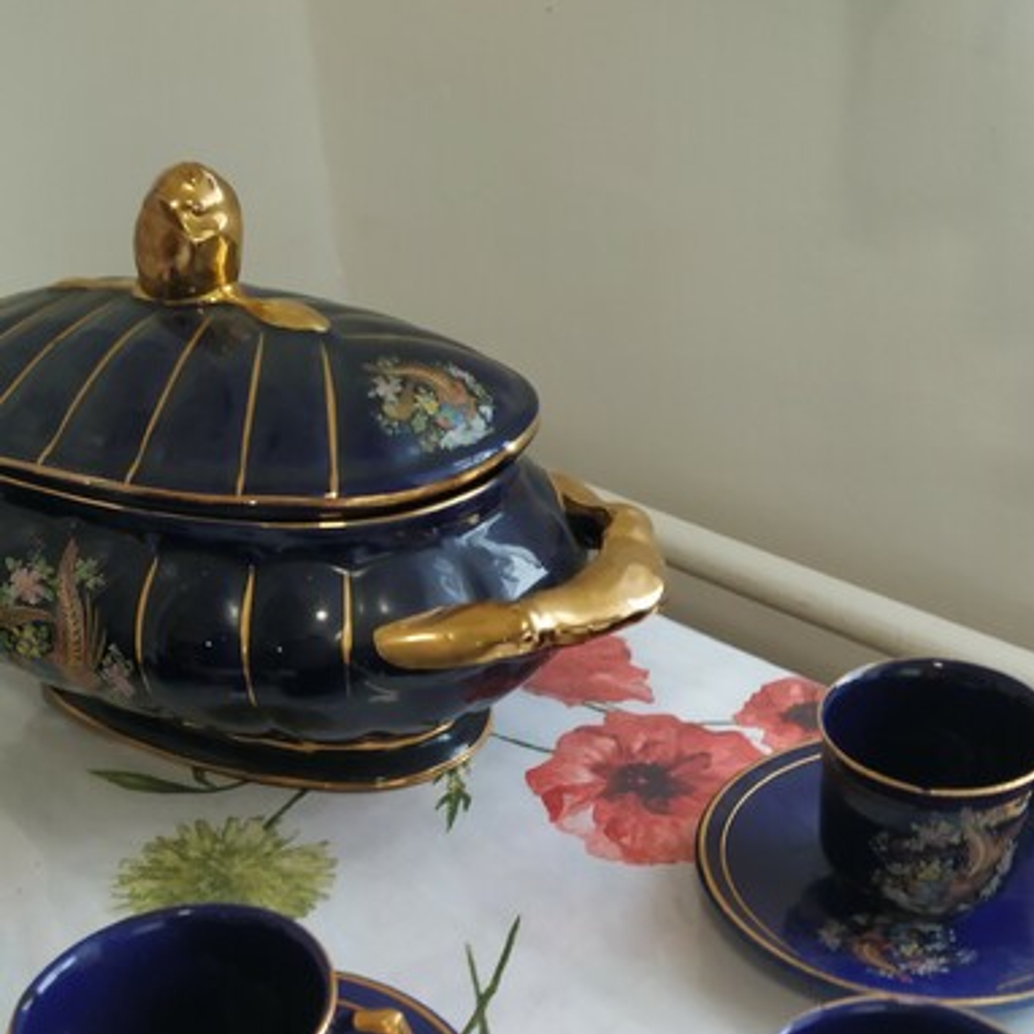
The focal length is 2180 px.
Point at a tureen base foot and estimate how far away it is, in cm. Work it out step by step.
Location: (280, 753)
Opposite edges: (47, 694), (458, 764)
Apparent size = sqrt((458 - 47)^2 + (764 - 694)^2) = 417 px
Real size: about 11.2 cm
Depth = focal length * real size / apparent size = 2180 * 11.2 / 417 = 58.6 cm
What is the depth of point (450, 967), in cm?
53.1
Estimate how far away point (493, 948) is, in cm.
53.6
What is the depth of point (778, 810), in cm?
56.5
